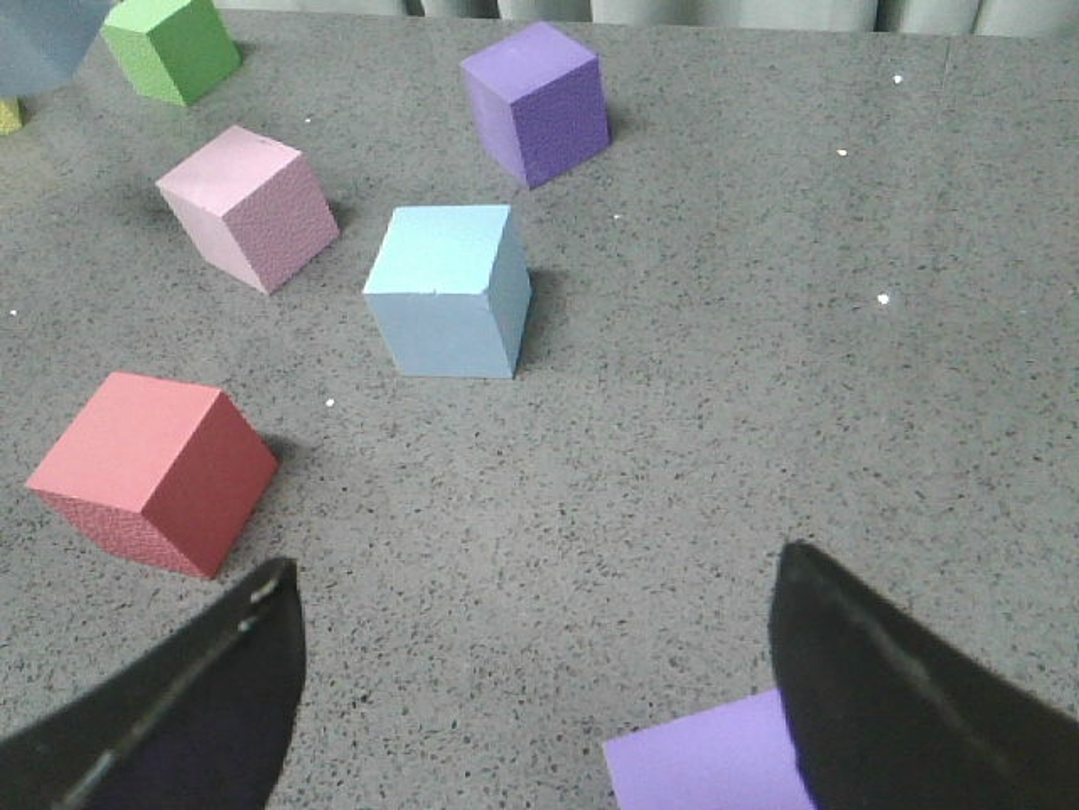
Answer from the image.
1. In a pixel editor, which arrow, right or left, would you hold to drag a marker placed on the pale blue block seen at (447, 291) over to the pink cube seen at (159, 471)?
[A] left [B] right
[A] left
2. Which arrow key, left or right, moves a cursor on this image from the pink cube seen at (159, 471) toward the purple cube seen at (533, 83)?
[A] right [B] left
[A] right
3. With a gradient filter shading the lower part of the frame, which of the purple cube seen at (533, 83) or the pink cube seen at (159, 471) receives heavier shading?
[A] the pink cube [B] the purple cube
[A] the pink cube
